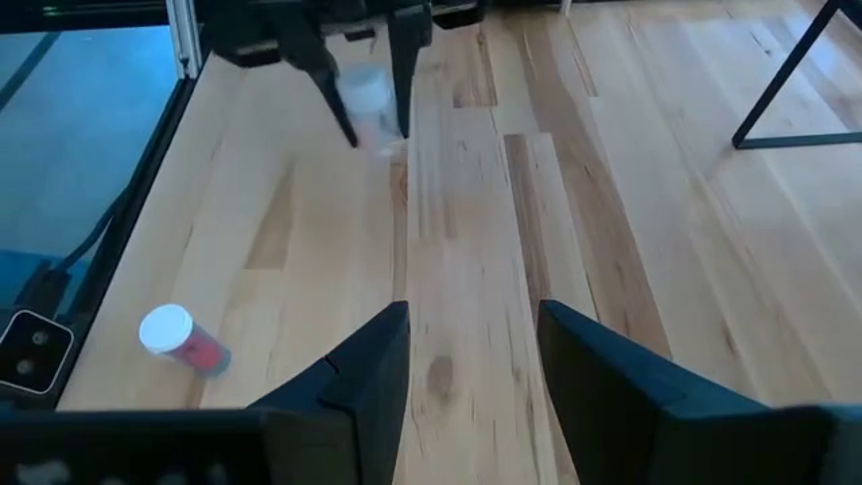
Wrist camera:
[request] Considering only the vertical axis of the image, is the bottle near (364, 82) down or up from the cap near (166, 324)?
[reply] Up
[request] Would a person carrying the cap near (166, 324) over to the bottle have to move it toward the right or the left side of the photo?
[reply] Right
